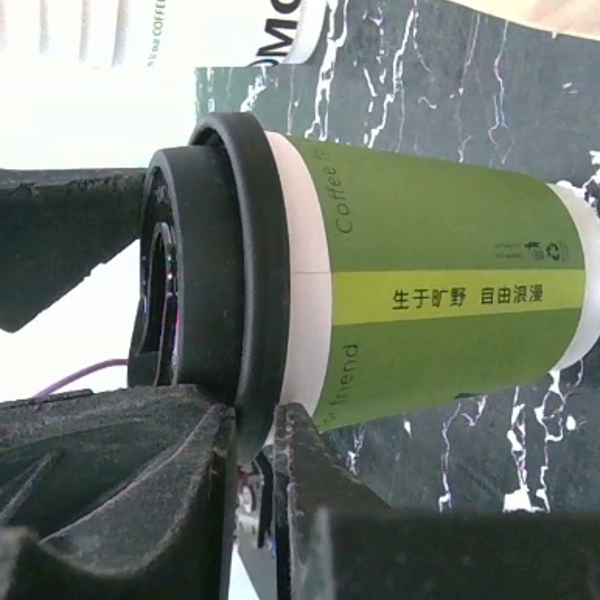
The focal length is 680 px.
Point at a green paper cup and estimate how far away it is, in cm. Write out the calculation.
Position in the image: (453, 274)
Edge pixels: (438, 161), (451, 400)
Span in the image = √((451 - 438)² + (400 - 161)²) = 239 px
Real span ≈ 6.2 cm
Distance from the camera = focal length · real span / span in the image = 680 · 6.2 / 239 = 17.6 cm
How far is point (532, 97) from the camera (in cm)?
21.6
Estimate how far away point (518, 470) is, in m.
0.23
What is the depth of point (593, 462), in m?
0.20
